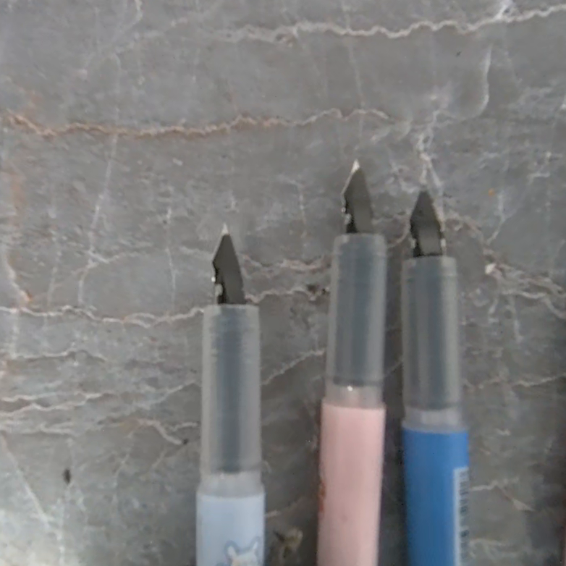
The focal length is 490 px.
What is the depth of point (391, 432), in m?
0.102
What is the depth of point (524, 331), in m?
0.103
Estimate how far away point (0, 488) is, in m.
0.098
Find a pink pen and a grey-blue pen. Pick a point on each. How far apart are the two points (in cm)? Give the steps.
Pink pen: at (352, 411), depth ≈ 9.1 cm
Grey-blue pen: at (231, 553), depth ≈ 8.5 cm
Offset in the image plane ≈ 3.1 cm
Depth offset = 9.1 - 8.5 = 0.6 cm
Distance = √(offset in the image plane² + depth offset²) = √(3.1² + 0.6²) = 3.2 cm
